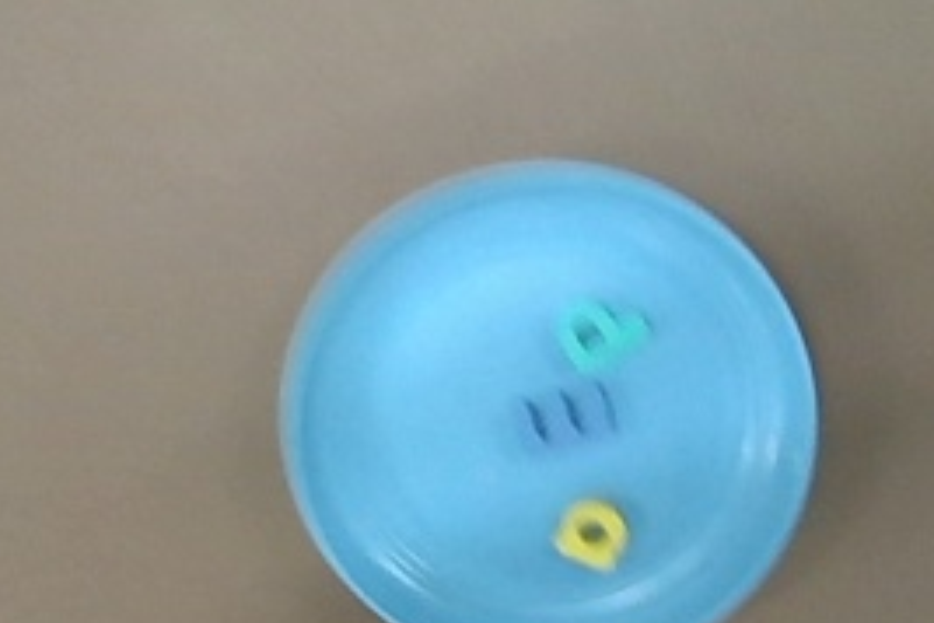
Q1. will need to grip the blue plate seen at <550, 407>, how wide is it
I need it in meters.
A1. Around 0.199 meters.

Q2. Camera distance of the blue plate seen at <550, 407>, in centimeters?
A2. Around 52.1 centimeters.

